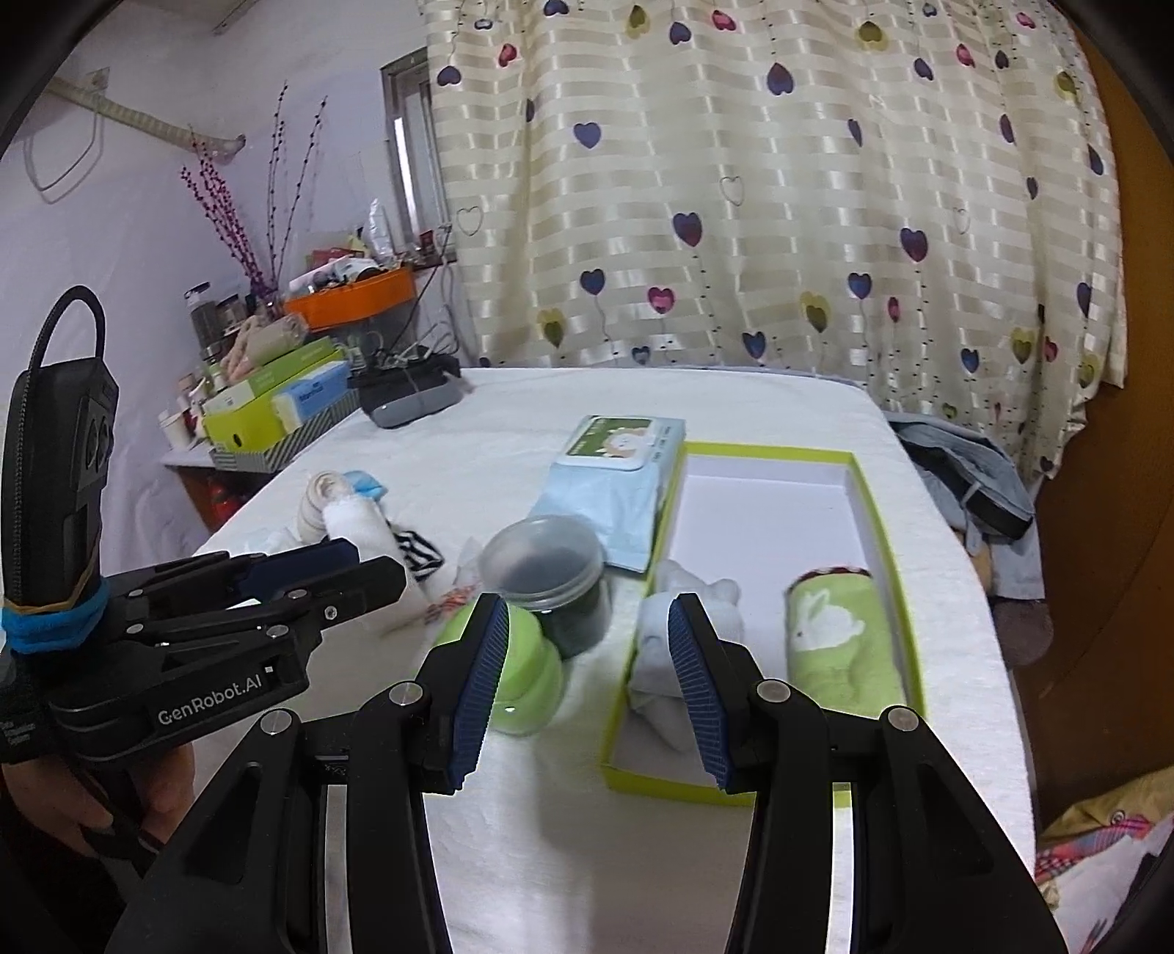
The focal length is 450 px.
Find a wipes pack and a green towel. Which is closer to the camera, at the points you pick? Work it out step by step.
Wipes pack: pixel (613, 472), depth: about 29.5 cm
Green towel: pixel (841, 664), depth: about 18.4 cm
Depths: 18.4 < 29.5
Closer to the camera: green towel
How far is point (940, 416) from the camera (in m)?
0.697
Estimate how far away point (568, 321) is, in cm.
76.0
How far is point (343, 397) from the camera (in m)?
0.684
